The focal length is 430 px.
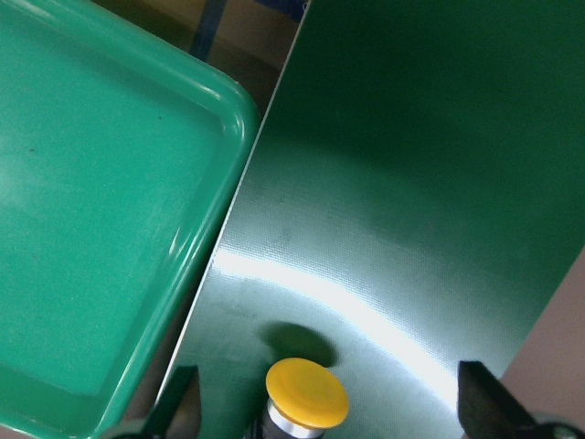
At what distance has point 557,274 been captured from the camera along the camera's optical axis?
0.622 feet

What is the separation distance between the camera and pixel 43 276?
0.260 m

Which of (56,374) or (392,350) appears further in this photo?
(56,374)

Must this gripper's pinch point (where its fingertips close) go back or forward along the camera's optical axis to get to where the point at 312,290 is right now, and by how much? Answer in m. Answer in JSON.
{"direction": "forward", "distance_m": 0.032}

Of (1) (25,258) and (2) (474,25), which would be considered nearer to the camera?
(2) (474,25)

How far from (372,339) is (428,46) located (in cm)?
12.9

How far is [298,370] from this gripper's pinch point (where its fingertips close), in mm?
35

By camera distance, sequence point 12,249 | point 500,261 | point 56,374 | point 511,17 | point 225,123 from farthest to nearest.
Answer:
point 56,374, point 12,249, point 225,123, point 500,261, point 511,17

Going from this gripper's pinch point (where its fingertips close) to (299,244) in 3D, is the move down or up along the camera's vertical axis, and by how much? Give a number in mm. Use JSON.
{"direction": "up", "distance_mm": 47}

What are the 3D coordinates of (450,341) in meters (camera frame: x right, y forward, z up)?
(0.073, 0.200, -0.057)

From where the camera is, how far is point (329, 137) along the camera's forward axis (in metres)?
0.172

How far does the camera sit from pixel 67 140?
23.6 centimetres

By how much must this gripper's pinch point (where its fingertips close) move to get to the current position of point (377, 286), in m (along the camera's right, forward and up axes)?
(0.025, 0.031, 0.027)

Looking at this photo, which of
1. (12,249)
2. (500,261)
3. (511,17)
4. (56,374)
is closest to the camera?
(511,17)

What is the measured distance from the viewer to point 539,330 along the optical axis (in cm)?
27.9

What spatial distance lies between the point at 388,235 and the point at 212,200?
0.095 metres

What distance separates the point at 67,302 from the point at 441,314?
0.221 meters

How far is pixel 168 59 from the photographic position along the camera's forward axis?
20.4 centimetres

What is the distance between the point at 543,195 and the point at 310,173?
9.9cm

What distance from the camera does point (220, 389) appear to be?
20.6 centimetres

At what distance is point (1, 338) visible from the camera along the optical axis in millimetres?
271

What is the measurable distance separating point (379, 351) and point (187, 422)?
4.04 inches

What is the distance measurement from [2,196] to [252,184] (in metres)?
0.166

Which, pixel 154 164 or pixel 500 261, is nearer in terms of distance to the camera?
pixel 500 261

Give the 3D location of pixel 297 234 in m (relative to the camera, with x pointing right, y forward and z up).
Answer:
(0.001, 0.184, -0.006)

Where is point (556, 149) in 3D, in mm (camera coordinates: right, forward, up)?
(107, 174, 29)

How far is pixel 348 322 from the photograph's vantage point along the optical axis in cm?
19.7
